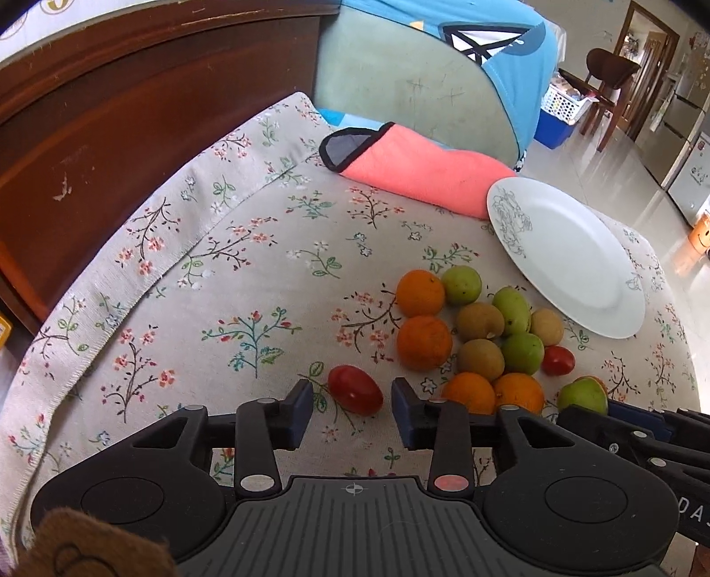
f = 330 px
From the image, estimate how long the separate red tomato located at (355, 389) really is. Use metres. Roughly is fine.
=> 0.03
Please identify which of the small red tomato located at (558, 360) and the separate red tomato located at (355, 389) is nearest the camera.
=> separate red tomato
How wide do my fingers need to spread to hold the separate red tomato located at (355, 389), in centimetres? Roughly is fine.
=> 2
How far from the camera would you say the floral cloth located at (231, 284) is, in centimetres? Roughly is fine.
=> 21
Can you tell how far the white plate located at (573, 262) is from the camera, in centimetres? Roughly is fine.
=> 27
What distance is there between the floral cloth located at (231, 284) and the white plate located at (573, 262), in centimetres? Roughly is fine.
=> 30
